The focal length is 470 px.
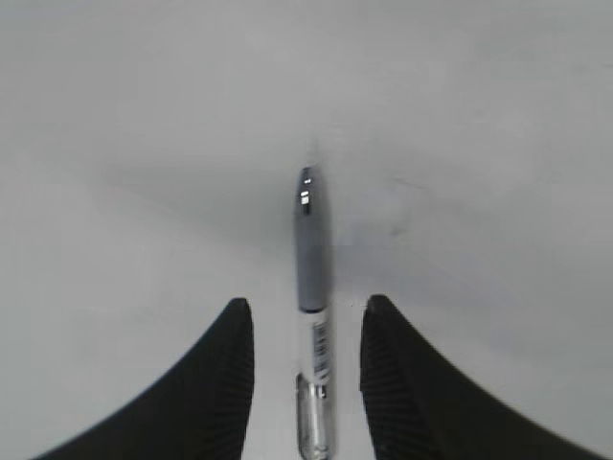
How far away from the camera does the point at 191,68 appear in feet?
0.58

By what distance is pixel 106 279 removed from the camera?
0.21 meters

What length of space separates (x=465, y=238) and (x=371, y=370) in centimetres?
9.1

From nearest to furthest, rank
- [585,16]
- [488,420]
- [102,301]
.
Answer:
1. [488,420]
2. [585,16]
3. [102,301]

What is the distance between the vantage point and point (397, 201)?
179 millimetres

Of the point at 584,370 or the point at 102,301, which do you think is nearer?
the point at 584,370

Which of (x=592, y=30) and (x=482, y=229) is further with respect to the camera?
(x=482, y=229)

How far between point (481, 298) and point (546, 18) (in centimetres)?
10.3

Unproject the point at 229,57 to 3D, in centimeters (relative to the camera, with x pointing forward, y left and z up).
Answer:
(17.3, 2.9, 5.7)

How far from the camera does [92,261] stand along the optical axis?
8.36 inches

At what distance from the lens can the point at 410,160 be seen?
0.17 meters

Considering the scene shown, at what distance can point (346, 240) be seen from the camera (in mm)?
188

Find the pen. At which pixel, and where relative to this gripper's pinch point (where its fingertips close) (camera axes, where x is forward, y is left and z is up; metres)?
(312, 315), offset (0.070, -0.003, -0.017)

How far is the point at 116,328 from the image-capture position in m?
0.22

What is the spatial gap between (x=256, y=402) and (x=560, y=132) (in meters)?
0.17

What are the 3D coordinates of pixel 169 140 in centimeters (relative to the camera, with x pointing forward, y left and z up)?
(18.7, 5.5, 2.8)

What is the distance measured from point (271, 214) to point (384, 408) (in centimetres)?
10.6

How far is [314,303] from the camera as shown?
0.19 meters
